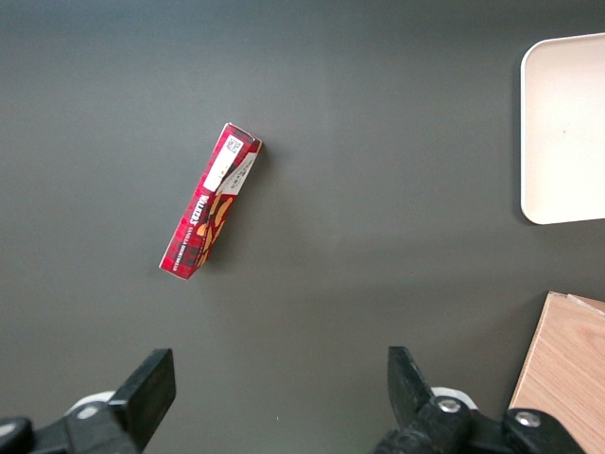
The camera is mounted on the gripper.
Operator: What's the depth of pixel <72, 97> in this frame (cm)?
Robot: About 54 cm
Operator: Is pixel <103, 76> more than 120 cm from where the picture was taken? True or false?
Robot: False
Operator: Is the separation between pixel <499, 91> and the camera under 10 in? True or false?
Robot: False
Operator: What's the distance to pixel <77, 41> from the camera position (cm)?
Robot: About 52 cm
